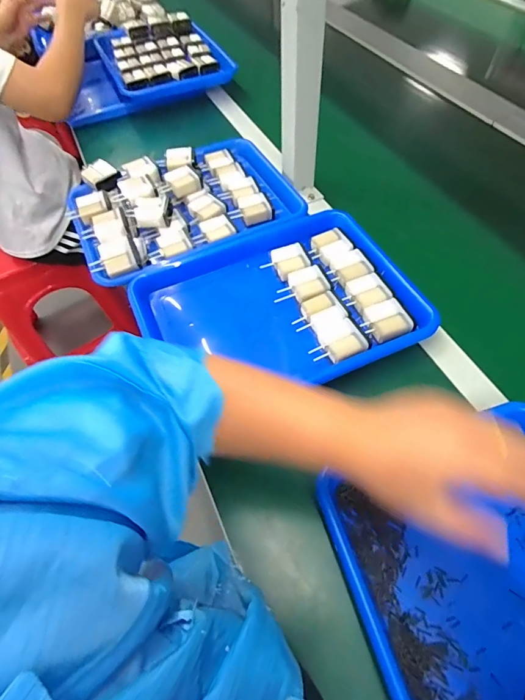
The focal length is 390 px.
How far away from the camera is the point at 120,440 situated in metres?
0.239

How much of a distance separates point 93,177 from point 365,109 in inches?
34.94

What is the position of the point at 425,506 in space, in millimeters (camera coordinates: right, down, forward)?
(106, 102, 252)

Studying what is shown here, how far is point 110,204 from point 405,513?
22.84 inches

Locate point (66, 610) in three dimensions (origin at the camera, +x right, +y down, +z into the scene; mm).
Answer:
(-80, 106, 157)

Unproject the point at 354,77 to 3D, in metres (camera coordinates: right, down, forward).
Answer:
(0.256, -0.761, 1.080)

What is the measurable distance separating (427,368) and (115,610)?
404 millimetres

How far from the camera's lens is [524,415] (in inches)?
15.43

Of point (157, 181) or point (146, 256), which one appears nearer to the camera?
point (146, 256)

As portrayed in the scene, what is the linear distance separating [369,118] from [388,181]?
1.087 feet

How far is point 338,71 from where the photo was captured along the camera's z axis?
1076 mm

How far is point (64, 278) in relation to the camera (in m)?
1.075

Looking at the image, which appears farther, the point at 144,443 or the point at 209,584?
the point at 209,584

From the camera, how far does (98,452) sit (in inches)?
8.86

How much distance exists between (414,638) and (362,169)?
951mm

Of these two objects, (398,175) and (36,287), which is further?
(36,287)

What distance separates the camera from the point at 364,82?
1085mm

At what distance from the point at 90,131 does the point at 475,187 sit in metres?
1.074

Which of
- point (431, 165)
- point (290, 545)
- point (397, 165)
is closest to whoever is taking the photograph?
point (290, 545)

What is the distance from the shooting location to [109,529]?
19.2 cm

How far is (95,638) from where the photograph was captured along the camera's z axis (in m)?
0.162

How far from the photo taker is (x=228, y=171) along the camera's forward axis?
65.3 centimetres

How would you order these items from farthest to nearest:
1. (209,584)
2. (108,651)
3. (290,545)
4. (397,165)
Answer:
(397,165) > (290,545) > (209,584) > (108,651)
